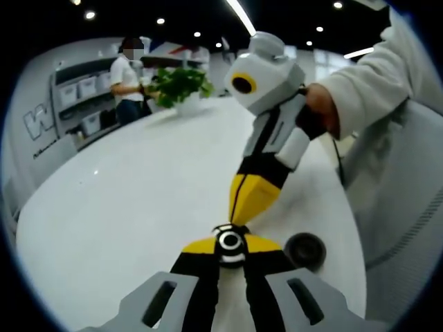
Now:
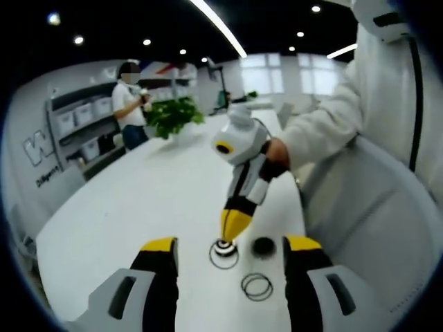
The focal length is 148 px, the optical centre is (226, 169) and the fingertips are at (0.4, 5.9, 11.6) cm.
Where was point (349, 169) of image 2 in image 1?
[401, 143]
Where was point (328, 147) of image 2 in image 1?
[381, 103]
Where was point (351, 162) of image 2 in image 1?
[403, 132]
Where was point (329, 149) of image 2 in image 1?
[382, 106]
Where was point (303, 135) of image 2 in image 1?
[350, 84]
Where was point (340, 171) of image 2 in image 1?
[387, 148]
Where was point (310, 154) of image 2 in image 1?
[361, 108]
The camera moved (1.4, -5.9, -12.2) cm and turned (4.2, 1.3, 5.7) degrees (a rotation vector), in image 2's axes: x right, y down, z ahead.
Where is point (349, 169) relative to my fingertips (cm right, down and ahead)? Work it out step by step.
In image 1: (401, 143)
Lens distortion: too large to triangulate
Depth by eye: about 20.9 cm
Right of the camera: about 23.6 cm
Down from the camera: about 0.0 cm
Offset = (right, down, depth) - fingertips = (23.6, 0.0, 20.9) - (0.4, 5.9, 11.6) = (23.2, -5.9, 9.3) cm
Between the fingers? no
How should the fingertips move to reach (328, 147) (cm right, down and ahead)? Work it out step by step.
In image 1: (381, 103)
Lens distortion: too large to triangulate
Depth by eye: about 23.5 cm
Right of the camera: about 19.8 cm
Down from the camera: about -4.3 cm
Offset = (right, down, depth) - fingertips = (19.8, -4.3, 23.5) - (0.4, 5.9, 11.6) = (19.4, -10.2, 11.9) cm
Between the fingers? no
